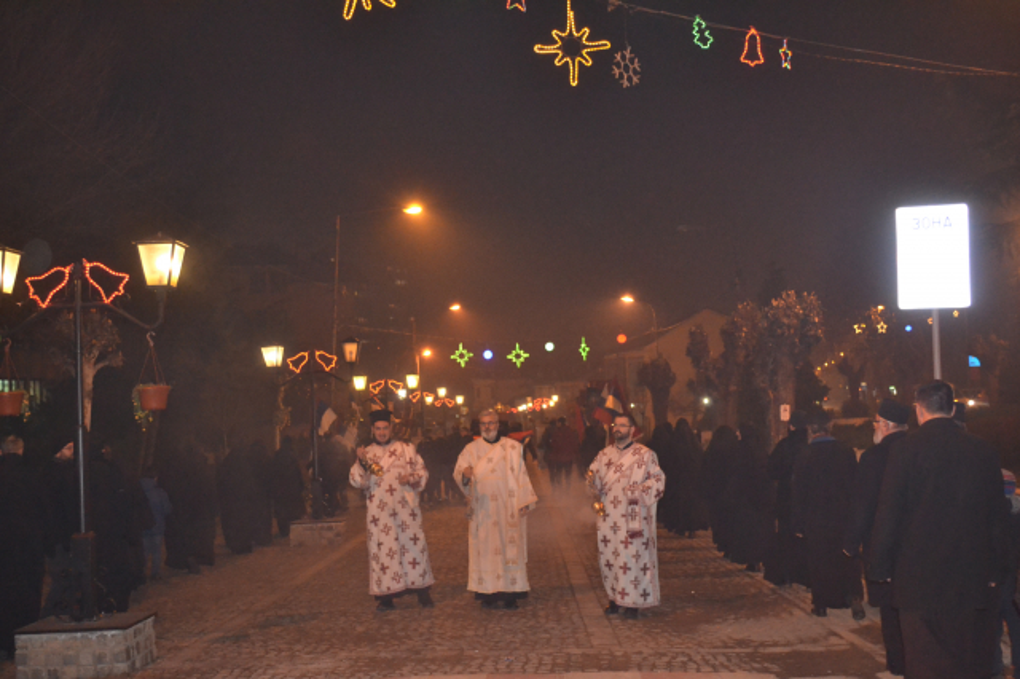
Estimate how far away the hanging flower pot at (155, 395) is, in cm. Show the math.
Edge pixels: (134, 390), (170, 390)
Actual span ≈ 36.8 cm
Span in the image = 170 - 134 = 36 px
Focal length ≈ 1030 px
Distance = focal length · actual span / span in the image = 1030 · 36.8 / 36 = 1052.9 cm
